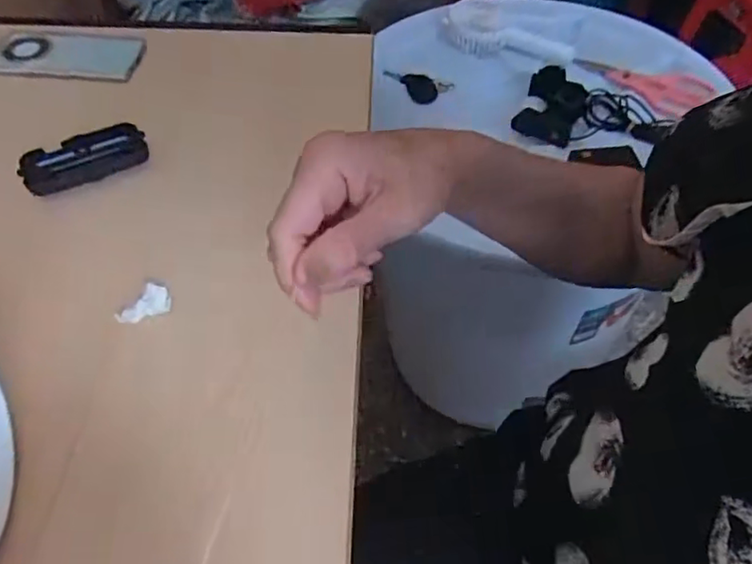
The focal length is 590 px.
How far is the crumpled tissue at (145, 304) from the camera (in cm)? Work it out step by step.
Edge pixels: (115, 315), (170, 296)
Actual size ≈ 4.8 cm
Apparent size = √((170 - 115)² + (315 - 296)²) = 58 px
Depth = focal length · actual size / apparent size = 590 · 4.8 / 58 = 48.8 cm
